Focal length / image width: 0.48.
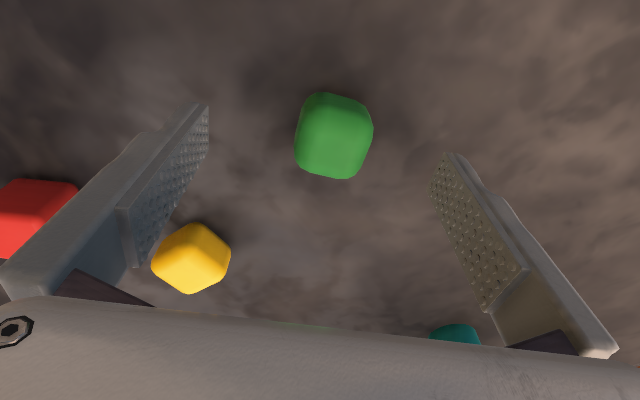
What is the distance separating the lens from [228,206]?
19.3cm

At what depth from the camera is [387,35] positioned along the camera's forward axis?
136mm

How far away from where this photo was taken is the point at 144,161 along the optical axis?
9.1 centimetres

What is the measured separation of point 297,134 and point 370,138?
0.032 meters

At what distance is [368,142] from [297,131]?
0.031 meters

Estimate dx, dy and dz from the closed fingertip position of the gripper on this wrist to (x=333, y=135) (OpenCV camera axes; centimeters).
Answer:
(0.2, -0.4, -1.5)

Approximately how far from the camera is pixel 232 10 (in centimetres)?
13.1

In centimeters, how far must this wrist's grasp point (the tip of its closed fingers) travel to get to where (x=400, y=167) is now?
5.3

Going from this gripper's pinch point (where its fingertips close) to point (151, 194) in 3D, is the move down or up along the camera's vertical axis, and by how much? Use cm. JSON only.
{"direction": "down", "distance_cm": 2.1}

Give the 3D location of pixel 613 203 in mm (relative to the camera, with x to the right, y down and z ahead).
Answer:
(179, 2, 193)

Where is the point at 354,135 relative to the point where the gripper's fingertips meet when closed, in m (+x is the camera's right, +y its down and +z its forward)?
(0.011, -0.004, -0.015)

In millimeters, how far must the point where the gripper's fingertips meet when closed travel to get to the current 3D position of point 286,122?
31

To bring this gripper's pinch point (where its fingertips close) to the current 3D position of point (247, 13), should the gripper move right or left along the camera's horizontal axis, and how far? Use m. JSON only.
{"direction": "left", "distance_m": 0.033}

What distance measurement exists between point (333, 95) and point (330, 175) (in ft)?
0.116

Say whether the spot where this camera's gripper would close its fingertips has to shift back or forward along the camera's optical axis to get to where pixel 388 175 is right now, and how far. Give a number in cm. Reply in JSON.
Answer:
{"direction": "forward", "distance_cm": 3.6}

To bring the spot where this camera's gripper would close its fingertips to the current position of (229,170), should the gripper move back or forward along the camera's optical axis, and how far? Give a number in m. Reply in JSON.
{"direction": "forward", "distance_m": 0.033}

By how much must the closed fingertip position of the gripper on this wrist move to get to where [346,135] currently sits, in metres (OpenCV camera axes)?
(0.008, -0.004, -0.015)

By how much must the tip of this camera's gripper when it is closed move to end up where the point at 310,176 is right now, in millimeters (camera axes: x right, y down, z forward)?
(-8, 9, 36)

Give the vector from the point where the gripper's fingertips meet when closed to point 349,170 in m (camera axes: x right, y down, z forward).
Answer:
(0.010, 0.009, -0.004)

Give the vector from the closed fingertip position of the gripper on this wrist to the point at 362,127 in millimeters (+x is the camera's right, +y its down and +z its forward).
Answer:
(14, -8, -14)
